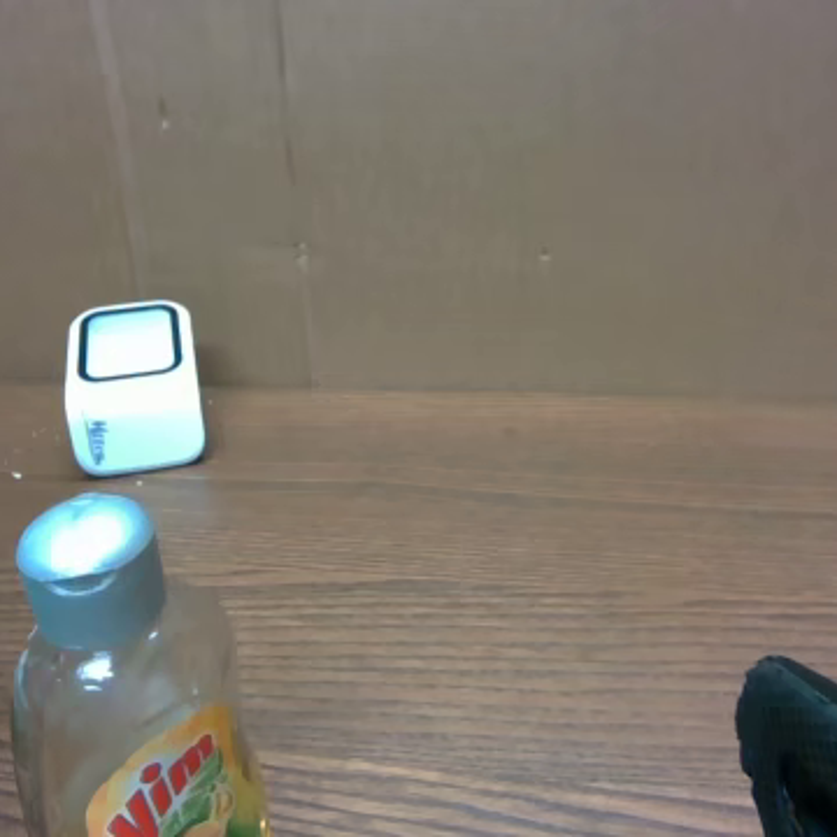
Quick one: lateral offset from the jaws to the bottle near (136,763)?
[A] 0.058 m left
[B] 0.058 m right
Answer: [A] 0.058 m left
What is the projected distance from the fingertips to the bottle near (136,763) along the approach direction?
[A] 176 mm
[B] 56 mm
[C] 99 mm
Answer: [B] 56 mm
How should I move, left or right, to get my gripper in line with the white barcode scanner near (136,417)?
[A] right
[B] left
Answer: [B] left
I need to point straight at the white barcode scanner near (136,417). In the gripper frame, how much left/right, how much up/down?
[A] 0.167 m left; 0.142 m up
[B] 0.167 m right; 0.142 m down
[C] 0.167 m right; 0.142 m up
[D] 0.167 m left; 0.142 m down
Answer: [D] 0.167 m left; 0.142 m down
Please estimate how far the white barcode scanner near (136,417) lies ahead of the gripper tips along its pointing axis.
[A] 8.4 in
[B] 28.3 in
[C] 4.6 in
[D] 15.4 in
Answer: [D] 15.4 in
